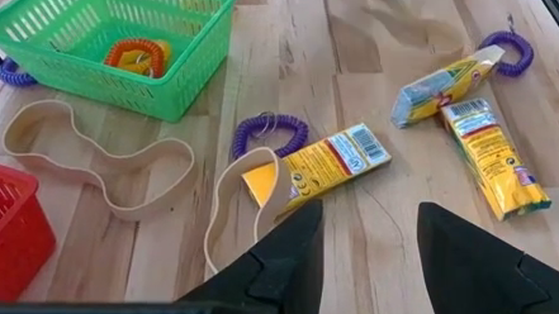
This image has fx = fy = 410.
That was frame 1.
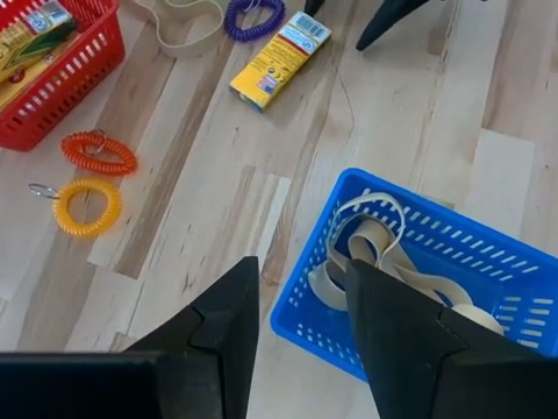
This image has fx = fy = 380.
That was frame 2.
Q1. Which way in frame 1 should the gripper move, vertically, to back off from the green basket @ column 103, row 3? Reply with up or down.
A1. down

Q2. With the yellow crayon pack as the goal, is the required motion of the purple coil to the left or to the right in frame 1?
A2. right

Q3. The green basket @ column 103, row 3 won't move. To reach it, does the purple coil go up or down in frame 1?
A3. up

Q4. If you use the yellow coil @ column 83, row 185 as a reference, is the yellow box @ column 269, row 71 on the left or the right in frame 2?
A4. right

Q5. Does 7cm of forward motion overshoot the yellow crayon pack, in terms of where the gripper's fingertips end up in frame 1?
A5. No.

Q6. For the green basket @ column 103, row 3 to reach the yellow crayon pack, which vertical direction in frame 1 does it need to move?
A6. down

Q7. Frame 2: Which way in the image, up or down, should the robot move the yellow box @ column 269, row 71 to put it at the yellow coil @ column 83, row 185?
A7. down

